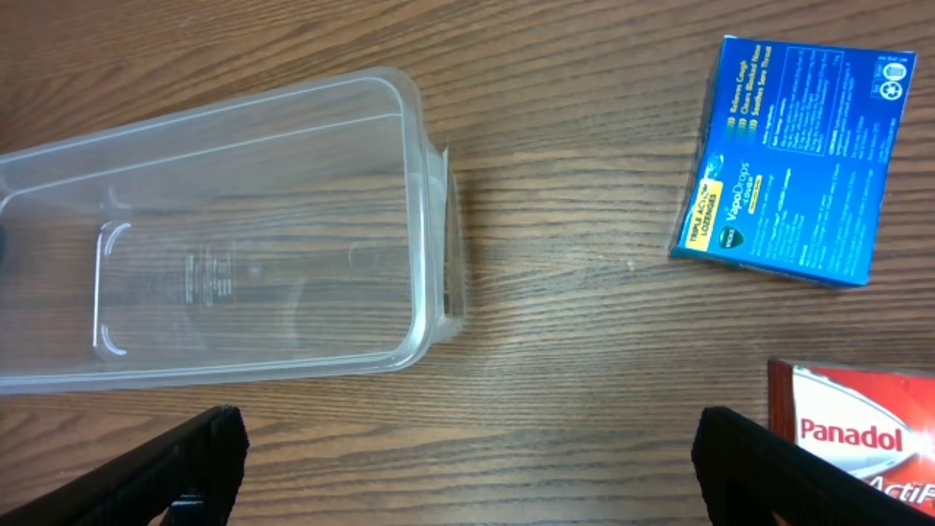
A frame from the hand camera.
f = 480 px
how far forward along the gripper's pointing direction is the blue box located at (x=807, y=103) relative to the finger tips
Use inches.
approximately 6.5 in
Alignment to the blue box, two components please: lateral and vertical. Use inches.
6.5 in to the right, 1.8 in up
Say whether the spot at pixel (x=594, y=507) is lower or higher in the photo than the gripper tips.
lower
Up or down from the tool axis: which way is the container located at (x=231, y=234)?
down
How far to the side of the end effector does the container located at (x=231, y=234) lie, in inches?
6.7 in to the left
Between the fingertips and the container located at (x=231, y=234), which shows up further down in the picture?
the fingertips
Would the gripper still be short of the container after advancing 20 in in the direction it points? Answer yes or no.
no
